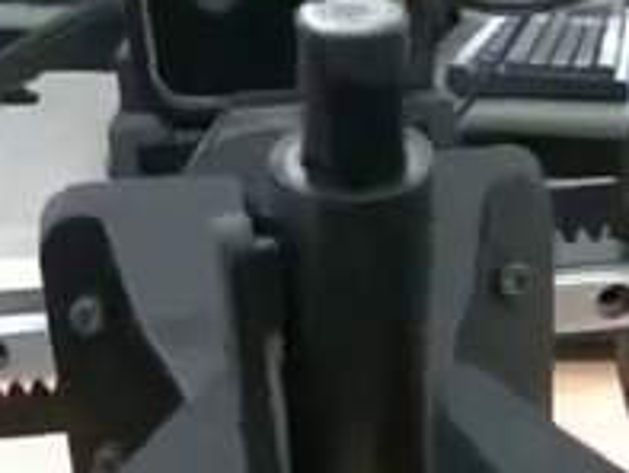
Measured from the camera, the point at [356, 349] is 0.08 m away.
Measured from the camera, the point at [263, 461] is 0.08 m away.
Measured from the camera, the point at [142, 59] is 0.18 m away.
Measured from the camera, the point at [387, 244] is 0.07 m away.
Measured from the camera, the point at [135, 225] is 0.15 m away.
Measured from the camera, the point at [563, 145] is 0.87 m away.
